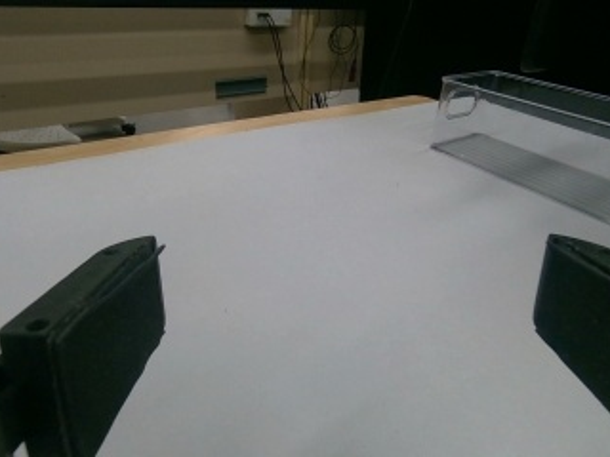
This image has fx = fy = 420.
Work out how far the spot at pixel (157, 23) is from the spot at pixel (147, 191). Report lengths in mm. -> 1190 millimeters.
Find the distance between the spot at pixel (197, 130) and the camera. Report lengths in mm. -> 505 millimeters.
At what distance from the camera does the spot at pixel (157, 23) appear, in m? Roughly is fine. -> 1.29 meters.
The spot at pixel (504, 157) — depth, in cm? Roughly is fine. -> 39 centimeters.
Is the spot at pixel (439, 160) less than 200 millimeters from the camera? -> Nope.
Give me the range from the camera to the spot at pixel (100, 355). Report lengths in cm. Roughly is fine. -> 7 centimeters.
